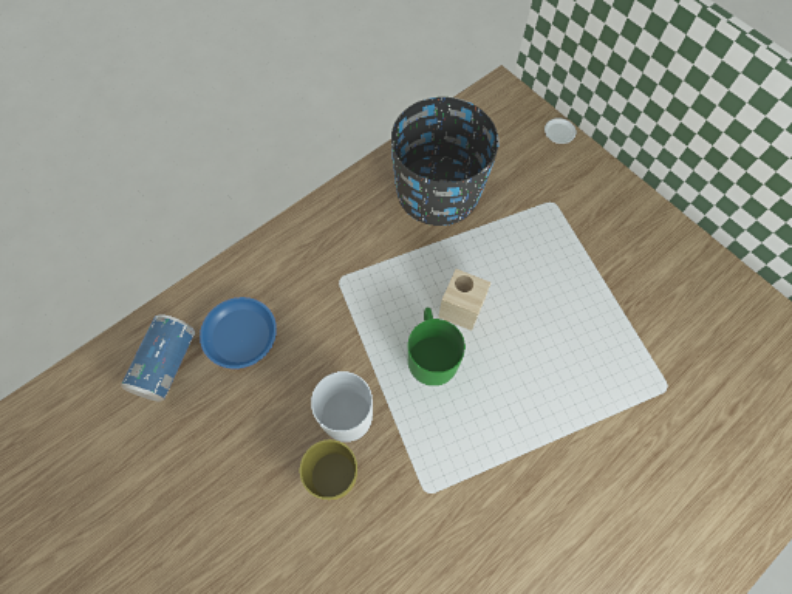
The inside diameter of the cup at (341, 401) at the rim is 83 millimeters.
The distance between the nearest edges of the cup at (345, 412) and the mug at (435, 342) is 78 millimeters.
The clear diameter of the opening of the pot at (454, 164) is 172 millimeters.
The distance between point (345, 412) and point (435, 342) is 183 millimeters.
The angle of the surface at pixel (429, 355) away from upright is 90°.
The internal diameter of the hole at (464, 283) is 30 millimeters.
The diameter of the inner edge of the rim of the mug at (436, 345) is 83 millimeters.
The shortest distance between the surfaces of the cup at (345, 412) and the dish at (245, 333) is 119 millimeters.
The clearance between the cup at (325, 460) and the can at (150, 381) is 245 millimeters.
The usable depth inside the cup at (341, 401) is 93 millimeters.
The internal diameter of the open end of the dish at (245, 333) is 114 millimeters.
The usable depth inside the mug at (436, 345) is 74 millimeters.
